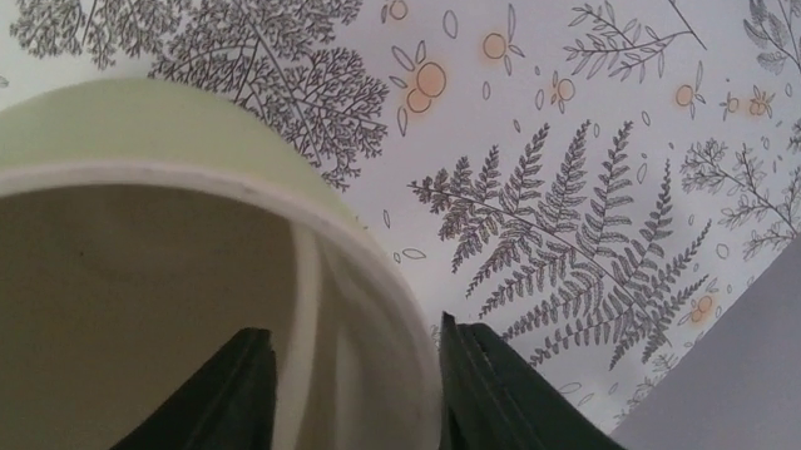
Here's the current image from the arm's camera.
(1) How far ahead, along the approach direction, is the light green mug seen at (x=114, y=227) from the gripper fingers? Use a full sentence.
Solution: Along where the gripper points, the separation between its tips and the light green mug seen at (x=114, y=227) is 4 cm.
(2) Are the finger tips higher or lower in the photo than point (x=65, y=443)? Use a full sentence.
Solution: The finger tips are higher in the photo.
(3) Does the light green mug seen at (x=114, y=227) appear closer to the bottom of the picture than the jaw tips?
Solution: No.
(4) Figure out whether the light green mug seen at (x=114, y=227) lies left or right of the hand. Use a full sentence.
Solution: In this image, the light green mug seen at (x=114, y=227) sits on the gripper's left.
